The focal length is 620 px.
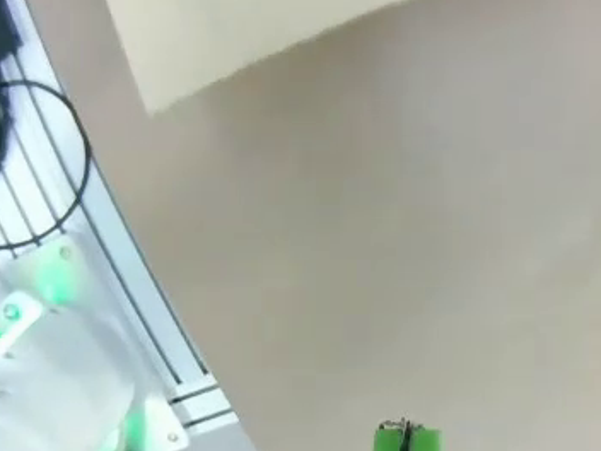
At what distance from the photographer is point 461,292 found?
0.381 m

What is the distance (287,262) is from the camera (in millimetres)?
381

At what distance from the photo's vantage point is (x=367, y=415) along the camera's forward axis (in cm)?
40.9

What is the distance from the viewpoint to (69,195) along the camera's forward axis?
0.528m

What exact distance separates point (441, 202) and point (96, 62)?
0.737 ft

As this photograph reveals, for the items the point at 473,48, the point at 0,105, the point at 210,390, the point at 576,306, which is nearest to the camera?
the point at 473,48

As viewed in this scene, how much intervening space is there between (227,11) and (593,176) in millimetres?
259

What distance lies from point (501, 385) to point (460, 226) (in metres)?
0.120

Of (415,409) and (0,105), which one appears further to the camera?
(0,105)

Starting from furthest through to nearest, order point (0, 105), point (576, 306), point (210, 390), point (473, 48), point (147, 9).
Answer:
point (210, 390) → point (0, 105) → point (576, 306) → point (473, 48) → point (147, 9)

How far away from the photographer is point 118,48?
0.349 m

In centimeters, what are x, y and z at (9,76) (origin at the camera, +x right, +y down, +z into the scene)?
(-25.8, -13.6, 49.7)

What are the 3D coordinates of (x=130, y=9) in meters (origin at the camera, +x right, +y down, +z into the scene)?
(-0.063, -0.080, 0.213)

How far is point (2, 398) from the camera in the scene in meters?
0.413

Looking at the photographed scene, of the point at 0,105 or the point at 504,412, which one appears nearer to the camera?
the point at 504,412

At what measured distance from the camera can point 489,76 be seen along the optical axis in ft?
1.128

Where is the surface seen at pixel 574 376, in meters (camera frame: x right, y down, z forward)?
(0.192, 0.104, 0.394)

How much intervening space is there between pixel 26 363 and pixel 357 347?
27.1 centimetres

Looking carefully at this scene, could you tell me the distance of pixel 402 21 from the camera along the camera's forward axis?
1.109 ft

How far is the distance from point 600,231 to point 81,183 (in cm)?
42.0

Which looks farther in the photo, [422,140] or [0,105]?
[0,105]

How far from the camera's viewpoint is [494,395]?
0.401 m

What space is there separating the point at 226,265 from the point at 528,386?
0.222 m
